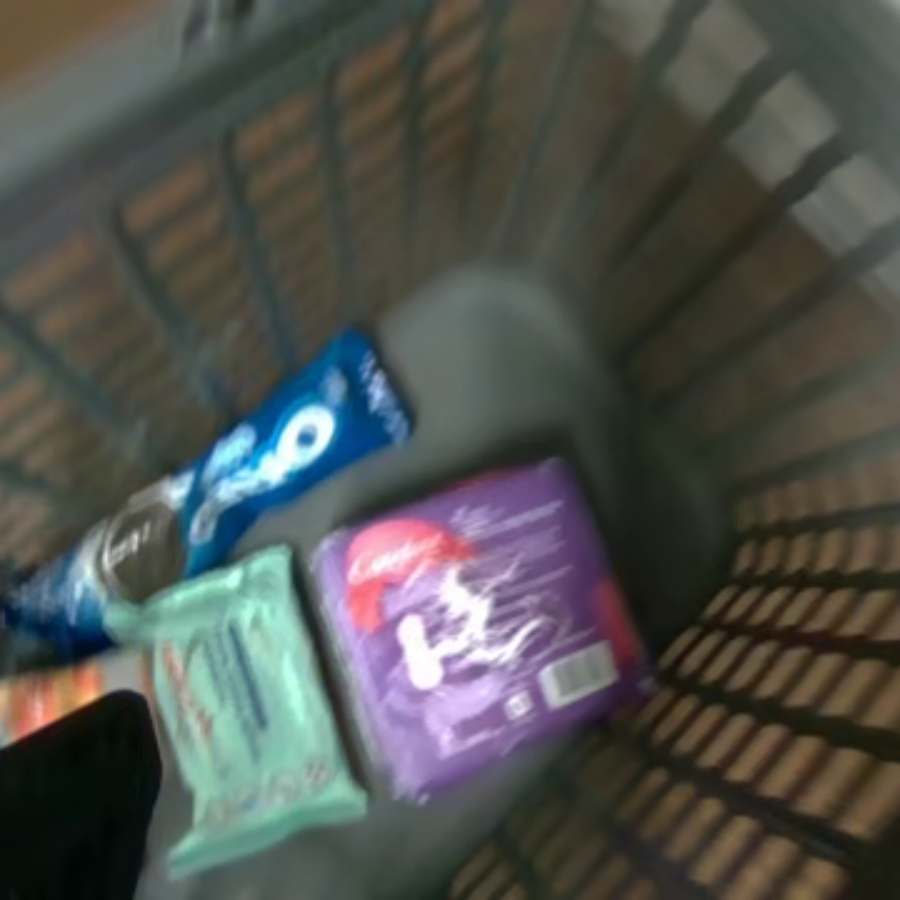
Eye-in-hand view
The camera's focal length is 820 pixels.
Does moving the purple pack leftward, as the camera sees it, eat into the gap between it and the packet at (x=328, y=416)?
yes
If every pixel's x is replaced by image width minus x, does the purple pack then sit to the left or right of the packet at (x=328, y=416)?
left
